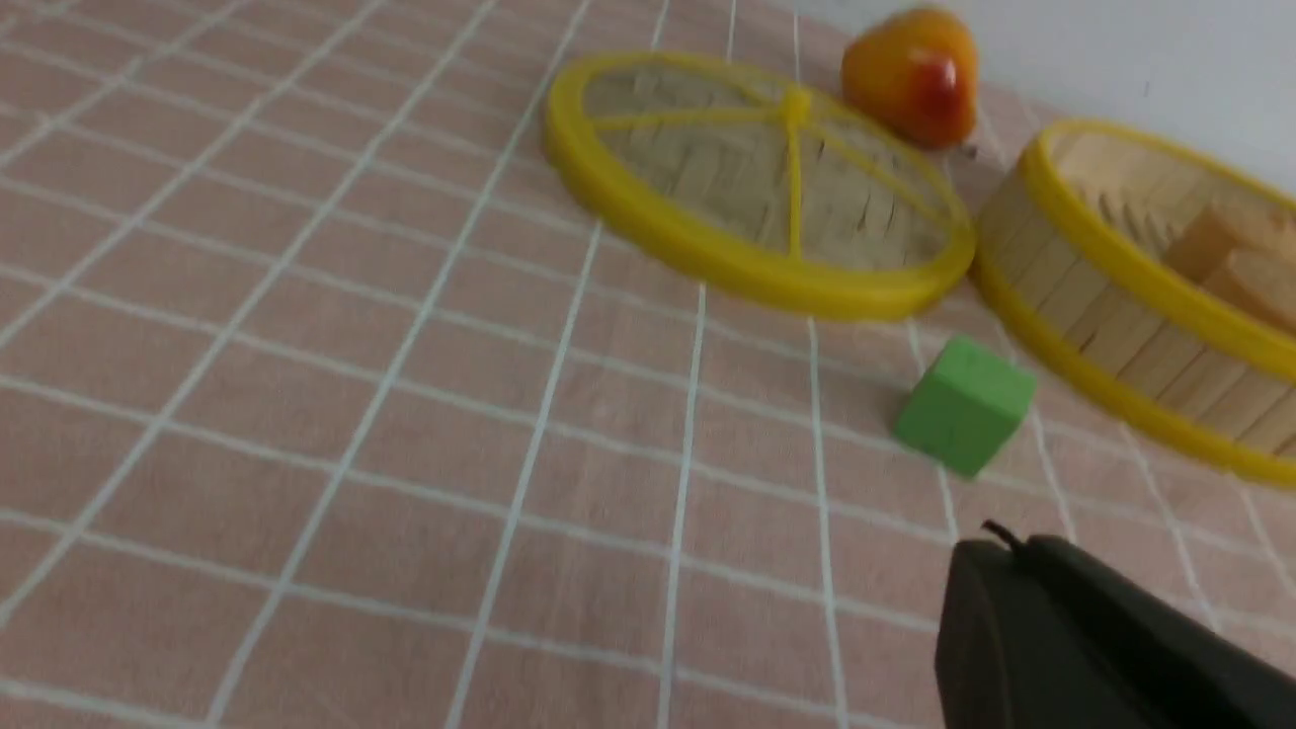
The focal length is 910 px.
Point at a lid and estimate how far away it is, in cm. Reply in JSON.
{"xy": [759, 183], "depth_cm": 39.4}
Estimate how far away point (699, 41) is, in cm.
57.6
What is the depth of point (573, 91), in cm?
41.9
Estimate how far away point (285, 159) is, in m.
0.349
